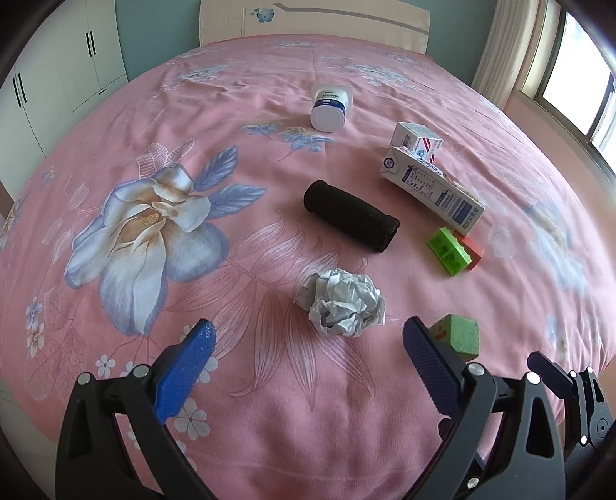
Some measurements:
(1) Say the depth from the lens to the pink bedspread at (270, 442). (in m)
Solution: 0.113 meters.
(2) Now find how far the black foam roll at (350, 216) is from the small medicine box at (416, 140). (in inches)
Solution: 6.1 inches.
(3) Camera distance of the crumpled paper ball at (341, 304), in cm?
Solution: 13.8 centimeters.
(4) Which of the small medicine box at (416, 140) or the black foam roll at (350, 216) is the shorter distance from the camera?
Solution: The black foam roll.
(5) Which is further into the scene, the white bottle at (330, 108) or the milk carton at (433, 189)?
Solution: The white bottle.
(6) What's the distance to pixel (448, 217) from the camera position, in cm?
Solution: 21.0 centimeters.
